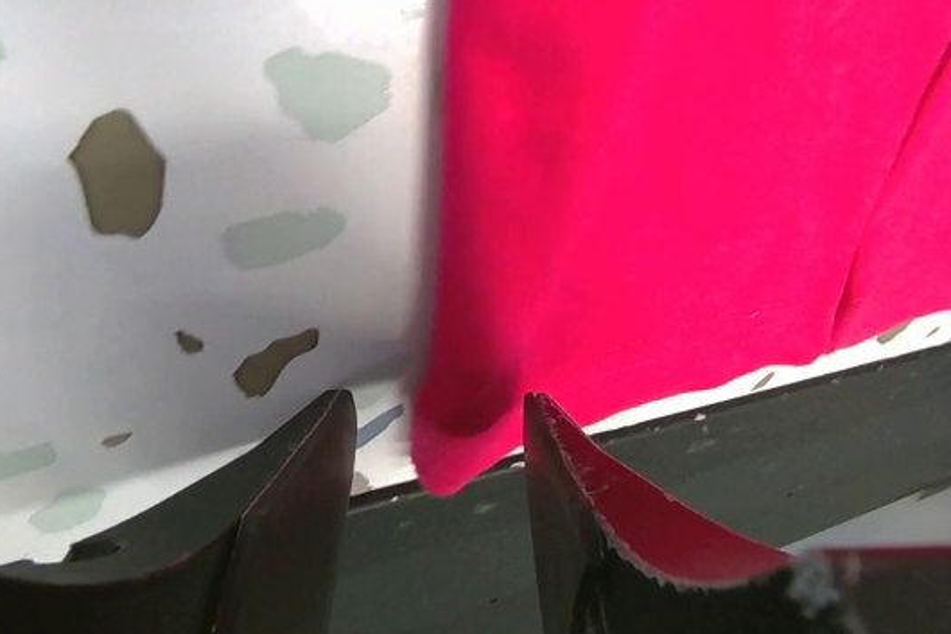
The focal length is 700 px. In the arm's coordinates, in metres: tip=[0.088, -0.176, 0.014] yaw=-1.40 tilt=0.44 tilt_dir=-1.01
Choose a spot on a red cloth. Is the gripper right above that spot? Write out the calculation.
Red cloth: pixel (740, 146)
Where the gripper would land: (425, 384)
Gap right in the image ≈ 0.072 m
Gap up in the image ≈ 0.044 m
Image right, in the arm's axes = (cos(yaw), sin(yaw)) = (cos(-1.40), sin(-1.40)) = (0.170, -0.985)
Image up, in the arm's axes = (-sin(yaw), cos(yaw)) = (0.985, 0.170)
Move = gap right × image right + gap up × image up = 0.072 × (0.170, -0.985) + 0.044 × (0.985, 0.170) = (0.056, -0.063) m
New position = tip + move = (0.088, -0.176) + (0.056, -0.063) = (0.144, -0.239) m
Distance to move = √(0.056² + (-0.063)²) = 0.084 m
Lined up (within 0.02 m)? 0.084 ≥ 0.02, so no
